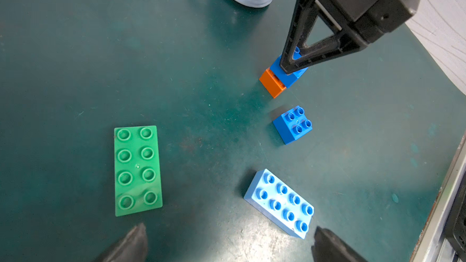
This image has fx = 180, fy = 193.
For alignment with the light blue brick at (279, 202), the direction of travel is right.
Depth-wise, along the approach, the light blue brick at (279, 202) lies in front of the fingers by 2.3 inches.
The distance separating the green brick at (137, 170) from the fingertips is 3.5 inches.
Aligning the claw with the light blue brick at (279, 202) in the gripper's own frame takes 1.8 inches to the right and 1.3 inches down.
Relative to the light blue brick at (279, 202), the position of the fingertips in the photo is lower.
